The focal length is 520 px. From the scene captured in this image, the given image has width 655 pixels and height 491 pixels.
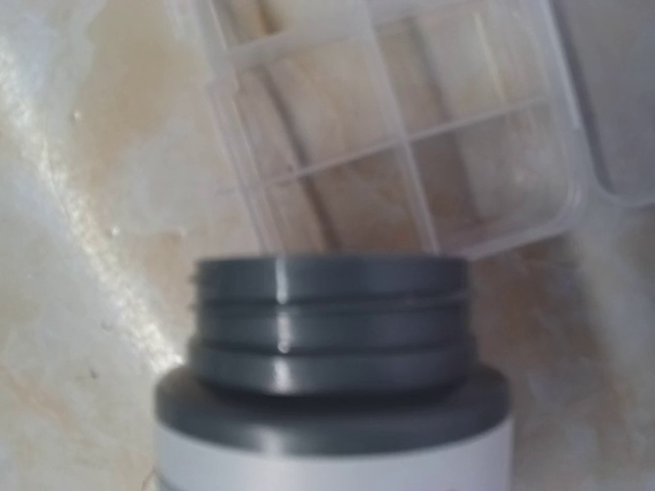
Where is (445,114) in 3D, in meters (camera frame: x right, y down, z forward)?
(0.027, -0.029, 0.112)

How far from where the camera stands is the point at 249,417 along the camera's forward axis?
0.061m

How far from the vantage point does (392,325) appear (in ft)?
0.217

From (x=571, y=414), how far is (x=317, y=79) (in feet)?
0.348

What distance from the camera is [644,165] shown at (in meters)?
0.114

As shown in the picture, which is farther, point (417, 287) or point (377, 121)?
point (377, 121)

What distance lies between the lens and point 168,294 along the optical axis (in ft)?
0.394

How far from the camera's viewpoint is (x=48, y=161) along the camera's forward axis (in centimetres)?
11.4

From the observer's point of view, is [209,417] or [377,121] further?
[377,121]

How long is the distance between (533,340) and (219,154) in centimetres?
8.7

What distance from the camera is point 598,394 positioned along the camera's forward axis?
0.412 ft

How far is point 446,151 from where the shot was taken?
0.113 metres

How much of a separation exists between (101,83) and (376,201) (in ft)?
0.222

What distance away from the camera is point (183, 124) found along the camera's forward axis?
112 mm

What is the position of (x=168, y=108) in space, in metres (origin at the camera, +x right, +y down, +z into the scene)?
(-0.034, -0.030, 0.112)

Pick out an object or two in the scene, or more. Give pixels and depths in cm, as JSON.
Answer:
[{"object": "uncapped white plastic bottle", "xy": [333, 445], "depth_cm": 5.8}]

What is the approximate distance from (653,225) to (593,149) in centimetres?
2.6
